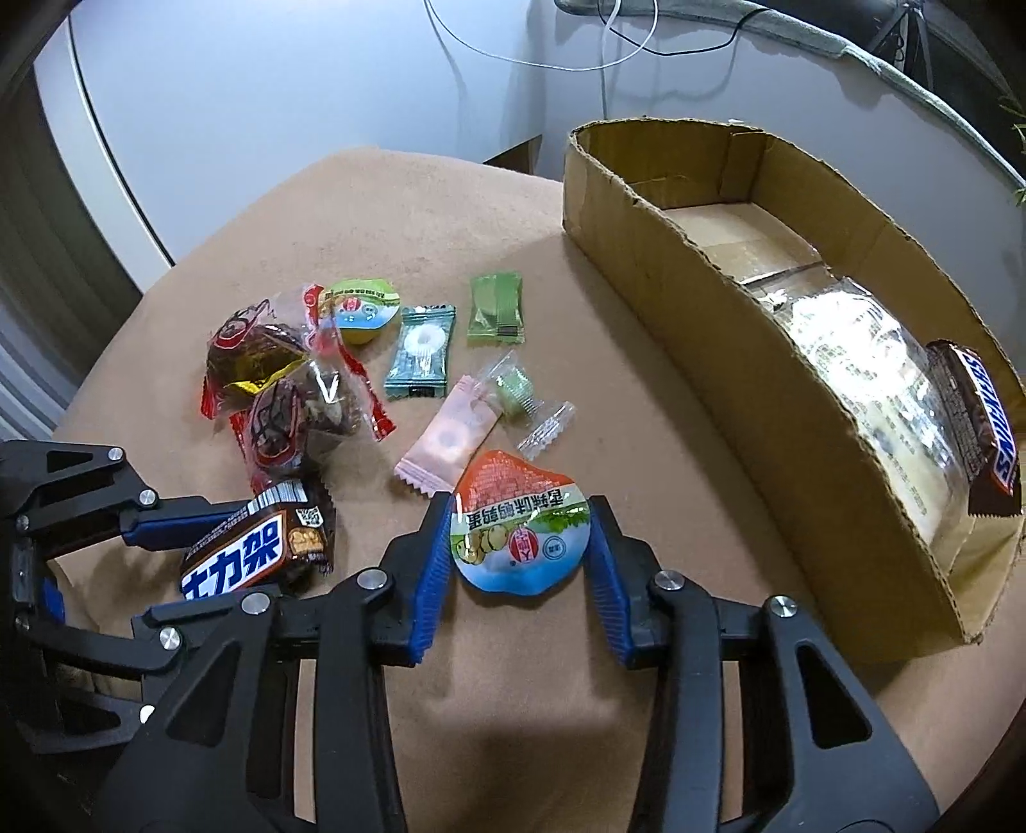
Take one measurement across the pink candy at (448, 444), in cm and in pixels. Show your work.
Actual span: about 4.2 cm
Edges: (416, 489), (483, 397)
Span in pixels = sqrt((483 - 416)^2 + (489 - 397)^2) = 114 px
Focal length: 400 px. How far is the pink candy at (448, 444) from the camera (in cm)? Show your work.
Distance from the camera = focal length * actual span / span in pixels = 400 * 4.2 / 114 = 14.7 cm
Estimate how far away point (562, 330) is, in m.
0.167
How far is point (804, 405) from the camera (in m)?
0.083
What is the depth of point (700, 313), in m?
0.115
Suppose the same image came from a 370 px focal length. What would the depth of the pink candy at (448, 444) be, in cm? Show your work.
Distance from the camera = focal length * actual span / span in pixels = 370 * 4.2 / 114 = 13.6 cm
